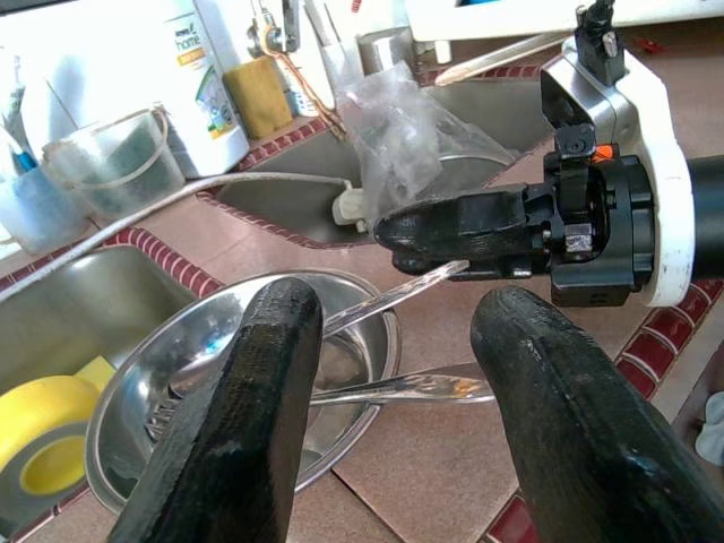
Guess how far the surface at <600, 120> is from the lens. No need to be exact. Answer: 17 cm.
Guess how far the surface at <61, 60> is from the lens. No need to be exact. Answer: 47 cm.
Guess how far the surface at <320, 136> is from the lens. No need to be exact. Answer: 60 cm.
